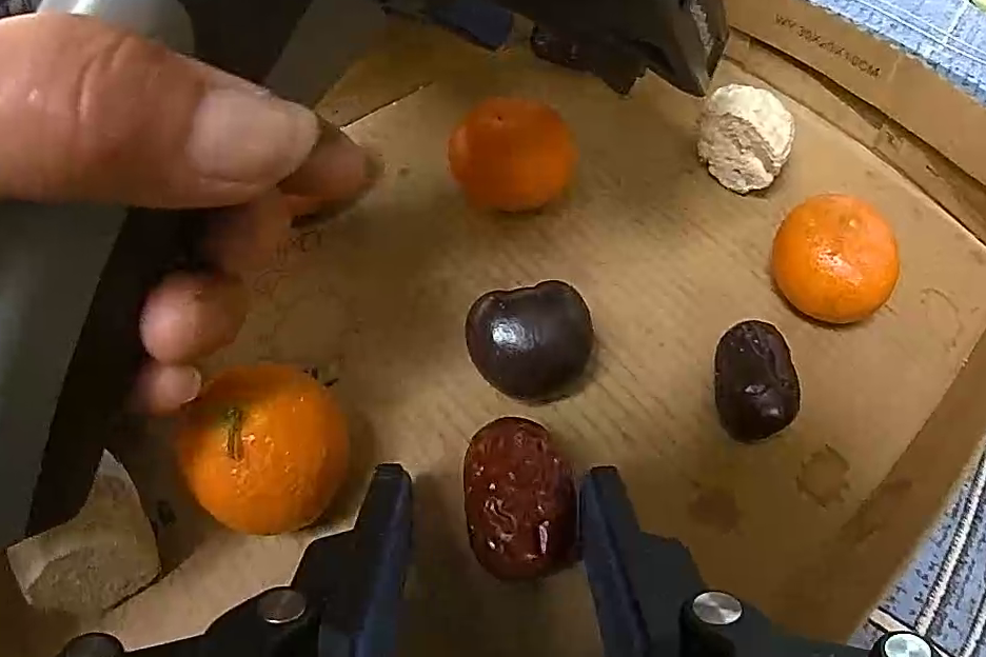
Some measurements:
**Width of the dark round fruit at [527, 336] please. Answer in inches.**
1.0

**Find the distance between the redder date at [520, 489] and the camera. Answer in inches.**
4.5

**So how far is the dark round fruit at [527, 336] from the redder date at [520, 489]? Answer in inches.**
1.3

